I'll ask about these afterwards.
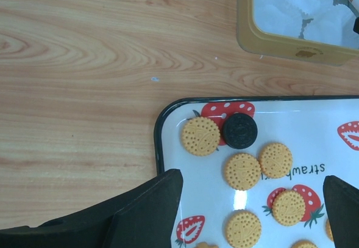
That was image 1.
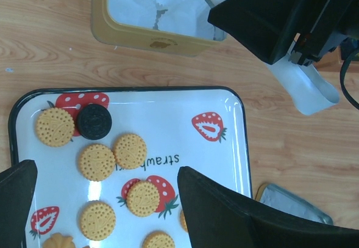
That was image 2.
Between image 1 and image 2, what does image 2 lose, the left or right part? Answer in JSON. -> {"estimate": "left"}
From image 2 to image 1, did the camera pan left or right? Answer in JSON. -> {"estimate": "left"}
